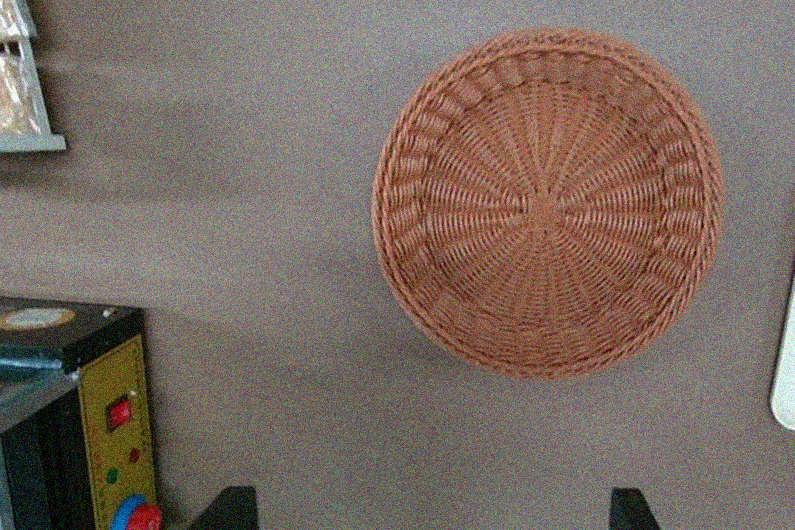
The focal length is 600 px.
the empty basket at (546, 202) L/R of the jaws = right
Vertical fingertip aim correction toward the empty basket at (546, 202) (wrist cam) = up
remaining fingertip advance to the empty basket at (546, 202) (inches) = 15.5
